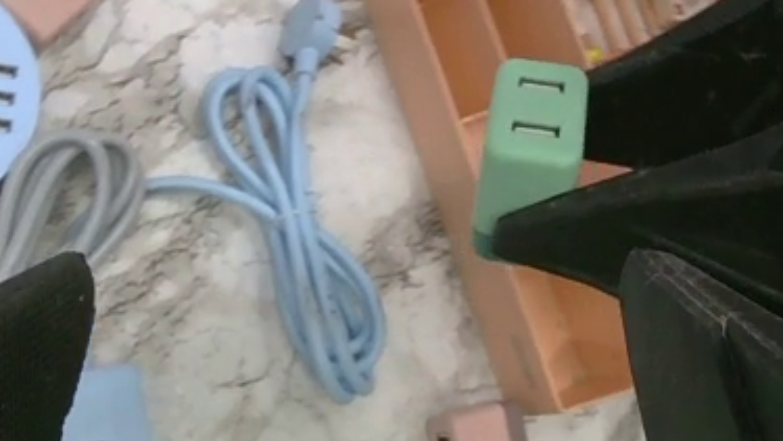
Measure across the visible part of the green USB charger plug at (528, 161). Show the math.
Actual size ≈ 2.5 cm
Edge pixels: (482, 154), (579, 170)
Size in pixels = √((579 − 482)² + (170 − 154)²) = 98 px
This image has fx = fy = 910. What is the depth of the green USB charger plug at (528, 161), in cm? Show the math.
Distance from the camera = focal length × actual size / size in pixels = 910 × 2.5 / 98 = 23.2 cm
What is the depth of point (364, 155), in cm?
49.9
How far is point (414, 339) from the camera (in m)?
0.48
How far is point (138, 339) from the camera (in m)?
0.41
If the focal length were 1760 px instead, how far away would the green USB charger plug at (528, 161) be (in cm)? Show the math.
Distance from the camera = focal length × actual size / size in pixels = 1760 × 2.5 / 98 = 44.9 cm
